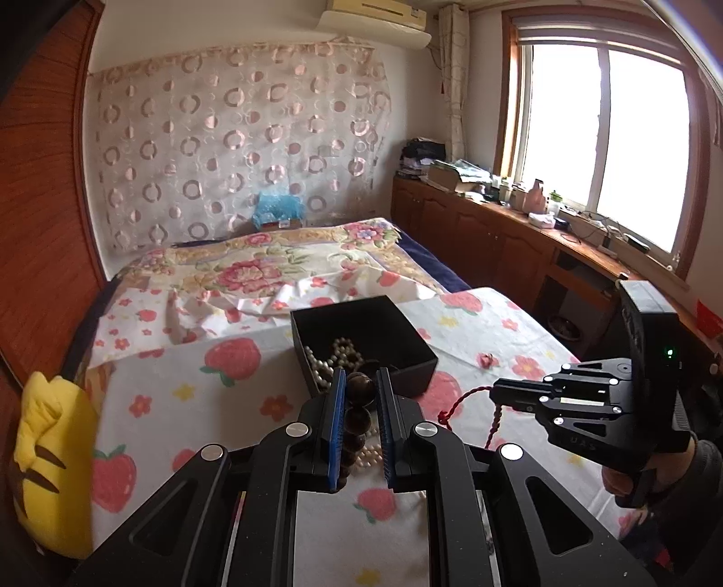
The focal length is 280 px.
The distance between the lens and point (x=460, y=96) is 1.6 metres.
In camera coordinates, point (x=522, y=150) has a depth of 1.5 metres.
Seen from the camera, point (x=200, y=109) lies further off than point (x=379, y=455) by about 1.1 metres.
